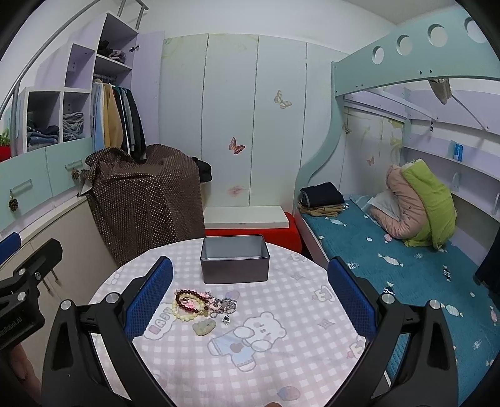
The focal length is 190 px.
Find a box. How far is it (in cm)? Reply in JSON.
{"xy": [234, 265], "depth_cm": 38.1}
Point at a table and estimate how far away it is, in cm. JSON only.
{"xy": [281, 360], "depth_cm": 22.7}
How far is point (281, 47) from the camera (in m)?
1.15
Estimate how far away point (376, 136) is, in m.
1.42
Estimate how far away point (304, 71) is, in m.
1.23
